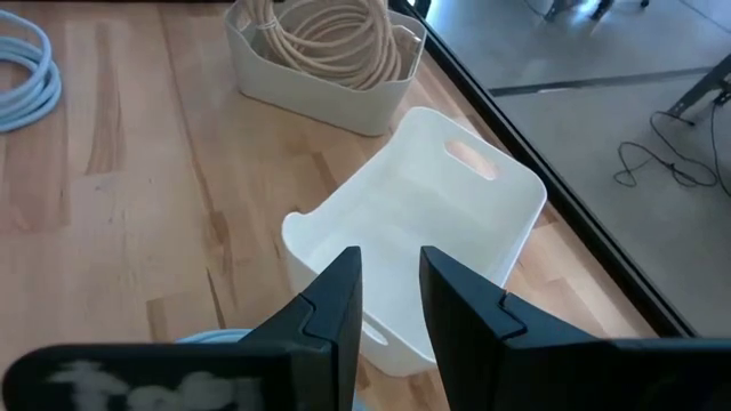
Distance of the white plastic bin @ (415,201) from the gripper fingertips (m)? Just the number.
0.263
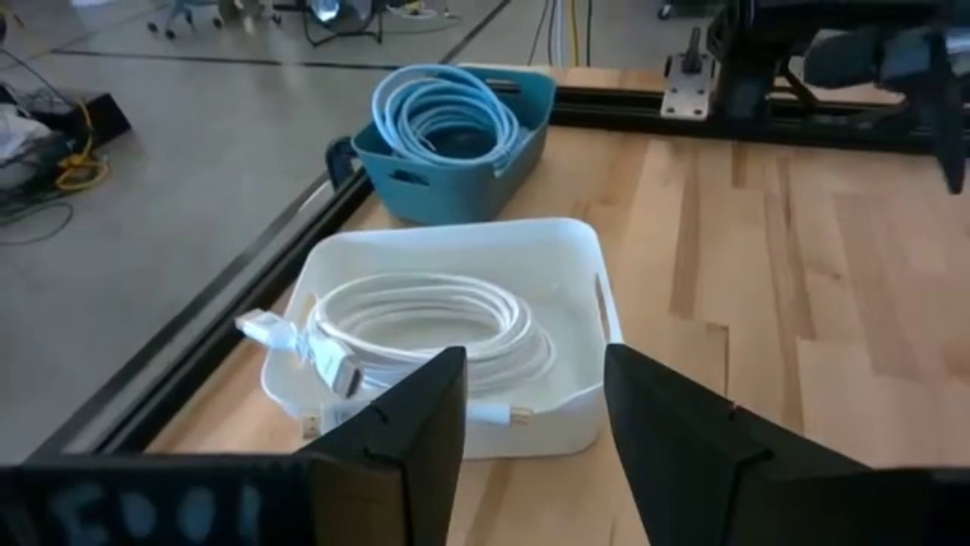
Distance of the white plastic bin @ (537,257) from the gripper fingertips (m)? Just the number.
0.241
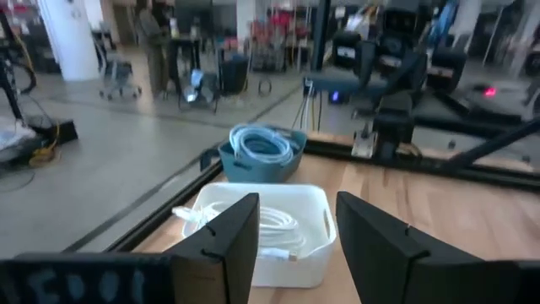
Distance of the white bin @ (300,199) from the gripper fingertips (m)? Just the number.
0.328
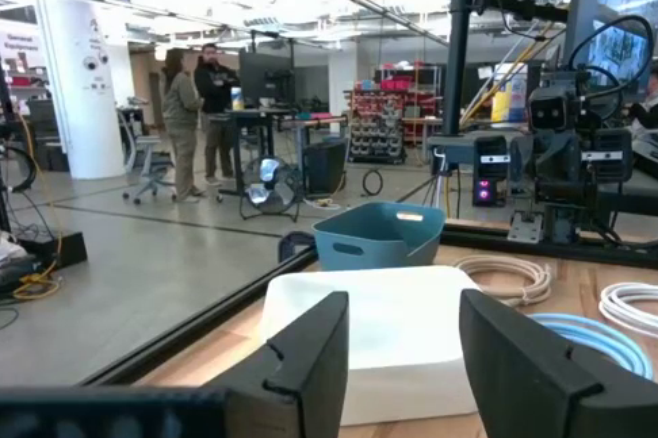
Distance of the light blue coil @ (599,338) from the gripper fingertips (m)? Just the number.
0.399
